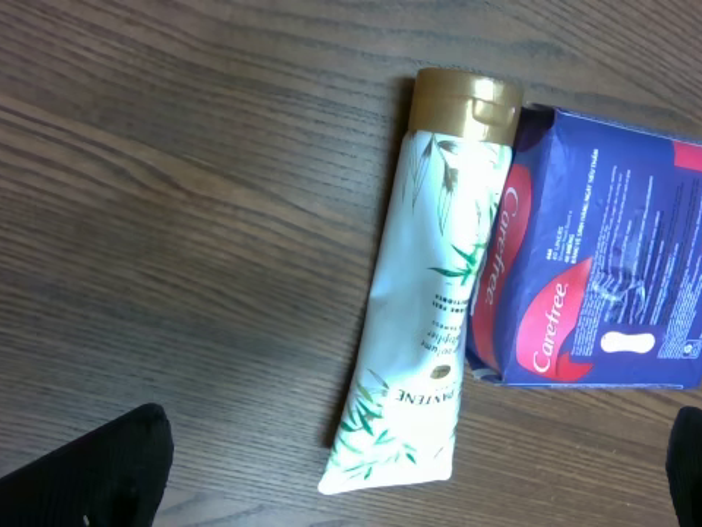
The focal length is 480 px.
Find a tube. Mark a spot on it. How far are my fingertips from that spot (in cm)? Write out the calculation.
Where the fingertips would meet: at (408, 433), depth ≈ 9.5 cm
Tube: at (397, 434), depth ≈ 22.8 cm
Forward = object depth − fingertip depth = 22.8 − 9.5 = 13.3 cm
Right of the fingertips ≈ -0.7 cm
Down from the fingertips ≈ 4.7 cm
Total distance = √(forward² + right² + down²) = √(13.3² + (-0.7)² + 4.7²) = 14.1 cm
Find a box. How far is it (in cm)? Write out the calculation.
Position in the image: (597, 306)
Edge pixels: (581, 387), (638, 129)
Apparent size = √((638 − 581)² + (387 − 129)²) = 264 px
Real size ≈ 11.8 cm
Distance = focal length × real size / apparent size = 480 × 11.8 / 264 = 21.5 cm
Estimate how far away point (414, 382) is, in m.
0.216
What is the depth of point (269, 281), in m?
0.231
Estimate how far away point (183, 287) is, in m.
0.223
